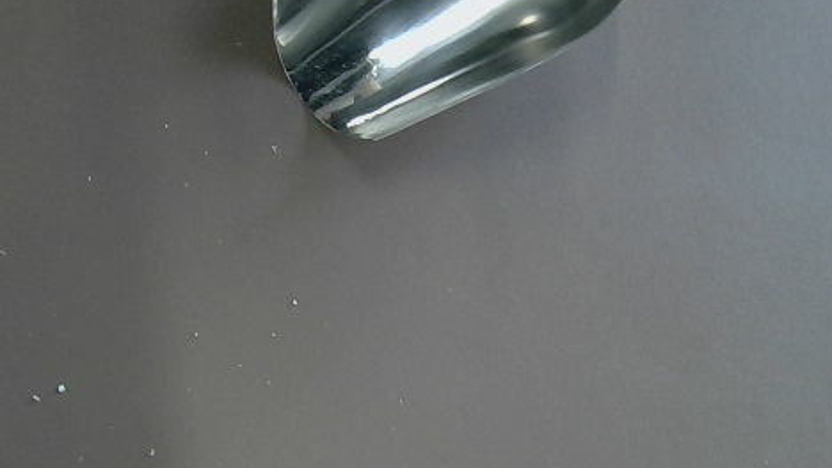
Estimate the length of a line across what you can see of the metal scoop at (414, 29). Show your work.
True size ~ 12.1 cm
Endpoints: (272, 29), (591, 29)
Size in the image = 591 - 272 = 319 px
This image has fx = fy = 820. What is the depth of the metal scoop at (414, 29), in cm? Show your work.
Depth = focal length * true size / size in the image = 820 * 12.1 / 319 = 31.1 cm
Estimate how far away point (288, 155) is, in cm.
33.8
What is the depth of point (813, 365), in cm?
36.3
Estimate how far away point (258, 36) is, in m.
0.332
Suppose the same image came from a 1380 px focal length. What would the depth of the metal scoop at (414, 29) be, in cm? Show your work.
Depth = focal length * true size / size in the image = 1380 * 12.1 / 319 = 52.3 cm
